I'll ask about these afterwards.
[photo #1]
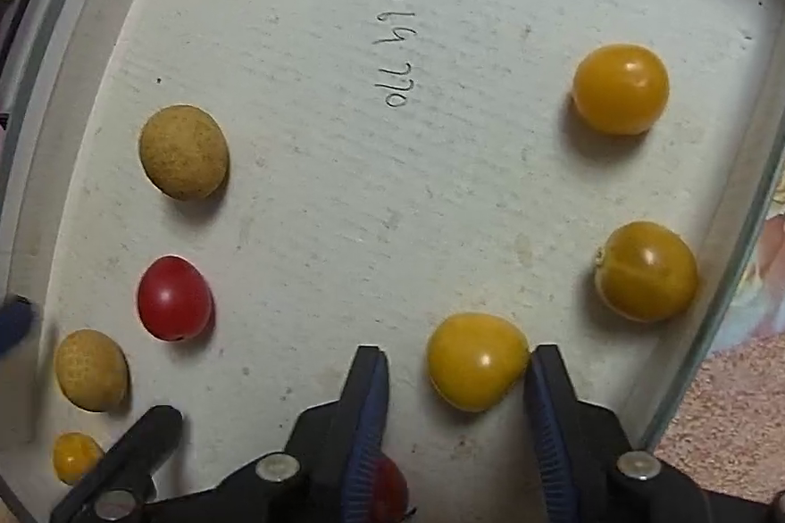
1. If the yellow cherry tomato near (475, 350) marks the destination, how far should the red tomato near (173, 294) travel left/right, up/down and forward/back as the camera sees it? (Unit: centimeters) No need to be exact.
right by 8 centimetres, then down by 1 centimetre, then back by 2 centimetres
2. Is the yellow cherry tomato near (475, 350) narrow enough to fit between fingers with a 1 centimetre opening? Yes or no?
no
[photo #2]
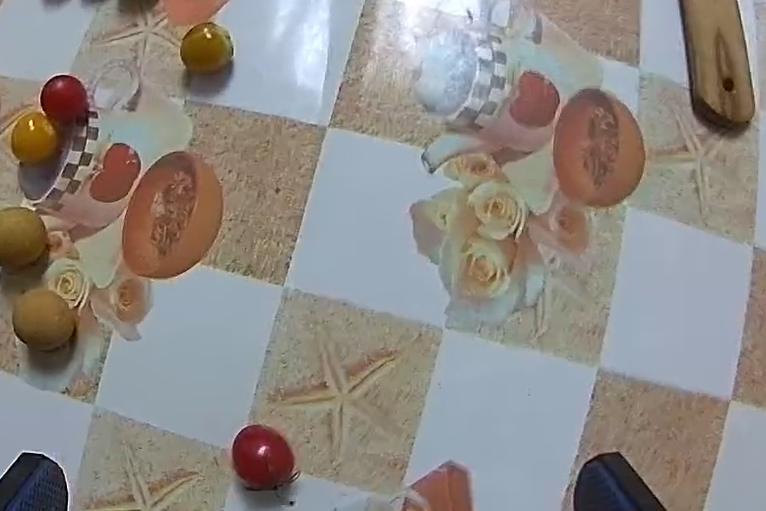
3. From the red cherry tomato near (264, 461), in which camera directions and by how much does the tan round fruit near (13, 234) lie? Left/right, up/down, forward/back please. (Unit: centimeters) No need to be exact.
left by 10 centimetres, then up by 8 centimetres, then forward by 2 centimetres
